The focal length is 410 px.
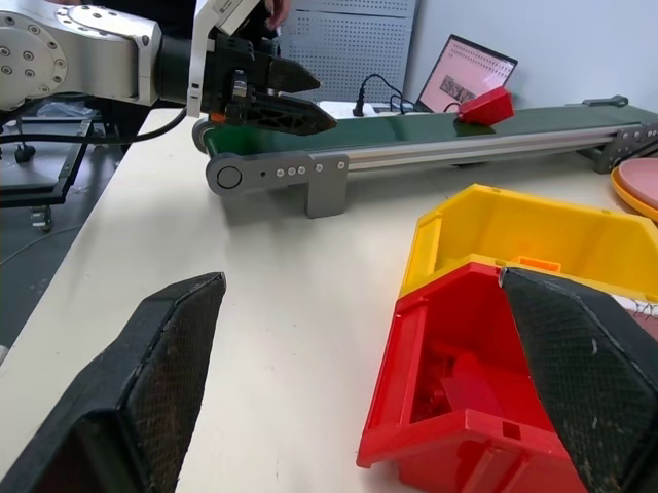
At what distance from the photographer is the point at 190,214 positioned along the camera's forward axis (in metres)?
0.410

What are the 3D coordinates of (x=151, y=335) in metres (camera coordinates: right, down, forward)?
(-0.029, 0.015, 0.068)

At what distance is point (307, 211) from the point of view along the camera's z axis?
1.346ft

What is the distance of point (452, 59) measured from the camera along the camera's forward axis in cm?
117.4

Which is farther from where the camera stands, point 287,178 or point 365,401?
point 287,178

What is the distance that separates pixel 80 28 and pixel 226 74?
0.098 meters

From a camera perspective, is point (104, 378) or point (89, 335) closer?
point (104, 378)

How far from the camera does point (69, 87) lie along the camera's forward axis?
0.283m

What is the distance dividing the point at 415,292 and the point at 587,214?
16.3 cm

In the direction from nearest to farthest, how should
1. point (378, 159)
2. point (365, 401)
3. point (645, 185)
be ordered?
point (365, 401), point (378, 159), point (645, 185)

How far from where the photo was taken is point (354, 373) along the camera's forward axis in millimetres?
266

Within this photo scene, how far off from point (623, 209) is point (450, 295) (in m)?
0.384

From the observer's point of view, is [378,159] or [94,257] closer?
[94,257]

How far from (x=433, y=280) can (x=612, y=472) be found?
19.6 cm

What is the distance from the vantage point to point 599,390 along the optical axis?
2.63 inches

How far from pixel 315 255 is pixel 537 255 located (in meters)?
0.191

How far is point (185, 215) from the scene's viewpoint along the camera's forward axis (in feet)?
1.343

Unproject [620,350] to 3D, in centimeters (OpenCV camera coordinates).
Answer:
(4.7, 1.6, 6.3)

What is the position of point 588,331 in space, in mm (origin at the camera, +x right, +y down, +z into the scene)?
(46, 15, 70)

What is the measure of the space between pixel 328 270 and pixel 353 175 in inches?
7.38

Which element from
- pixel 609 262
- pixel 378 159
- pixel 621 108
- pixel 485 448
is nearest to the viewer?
pixel 485 448

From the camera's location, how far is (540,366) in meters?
0.084

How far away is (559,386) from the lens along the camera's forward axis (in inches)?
3.05
